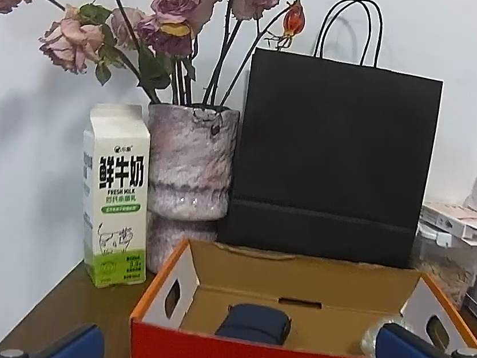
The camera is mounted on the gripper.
Quick check: the black paper bag wider than 5 in?
yes

Give an estimate of the overall length of the milk carton. [inches] Round it. Just the number.
9

Can the hand, opened 5 in, get around the milk carton?
yes

What distance separates the black paper bag near column 336, row 141 from the milk carton near column 116, row 138? [inches] Round it. Just the number.
11

What depth does the camera see the red cardboard box at? [inches] Round it. Just the number.
22

